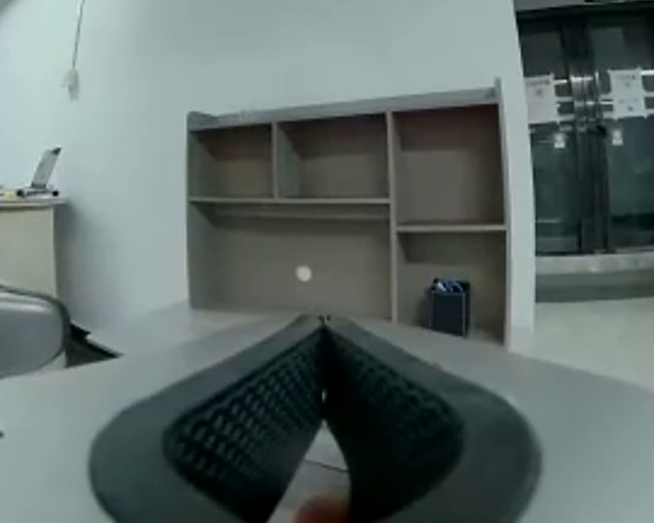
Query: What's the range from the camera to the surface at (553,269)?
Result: ~118.6 inches
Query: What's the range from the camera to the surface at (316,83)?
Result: ~37.1 inches
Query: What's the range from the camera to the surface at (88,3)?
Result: ~50.8 inches
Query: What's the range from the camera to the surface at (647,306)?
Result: ~92.6 inches
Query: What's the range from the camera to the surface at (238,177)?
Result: ~42.3 inches
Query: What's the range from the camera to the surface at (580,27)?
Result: ~98.4 inches
